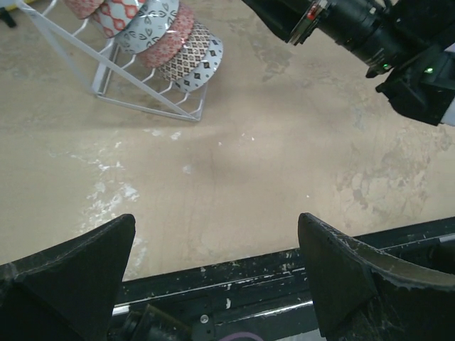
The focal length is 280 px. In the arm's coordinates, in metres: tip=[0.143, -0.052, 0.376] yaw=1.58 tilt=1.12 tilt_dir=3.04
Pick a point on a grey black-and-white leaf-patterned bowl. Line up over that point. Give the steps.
Grey black-and-white leaf-patterned bowl: at (155, 17)
Where the gripper would land: (176, 241)
Offset right in the picture ≈ -0.056 m
Offset up in the picture ≈ 0.282 m
Picture right, in the arm's axes = (cos(yaw), sin(yaw)) = (cos(1.58), sin(1.58)) = (-0.009, 1.000)
Picture up, in the arm's axes = (-sin(yaw), cos(yaw)) = (-1.000, -0.009)
Move = offset right · picture right + offset up · picture up = -0.056 · (-0.009, 1.000) + 0.282 · (-1.000, -0.009) = (-0.281, -0.059) m
Target = tip + move = (0.143, -0.052) + (-0.281, -0.059) = (-0.138, -0.111) m
Distance to move = √((-0.281)² + (-0.059)²) = 0.287 m
Lined up before moving (within 0.02 m)? 0.287 ≥ 0.02, so no
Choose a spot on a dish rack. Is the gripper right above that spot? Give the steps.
Dish rack: at (182, 114)
Where the gripper would land: (176, 241)
Offset right in the picture ≈ -0.005 m (measured parallel to the ground, though from here the point appears right of the landing spot)
Offset up in the picture ≈ 0.232 m
Picture right, in the arm's axes = (cos(yaw), sin(yaw)) = (cos(1.58), sin(1.58)) = (-0.009, 1.000)
Picture up, in the arm's axes = (-sin(yaw), cos(yaw)) = (-1.000, -0.009)
Move = offset right · picture right + offset up · picture up = -0.005 · (-0.009, 1.000) + 0.232 · (-1.000, -0.009) = (-0.232, -0.007) m
Target = tip + move = (0.143, -0.052) + (-0.232, -0.007) = (-0.089, -0.059) m
Distance to move = √((-0.232)² + (-0.007)²) = 0.232 m
Lined up (within 0.02 m)? 0.232 ≥ 0.02, so no
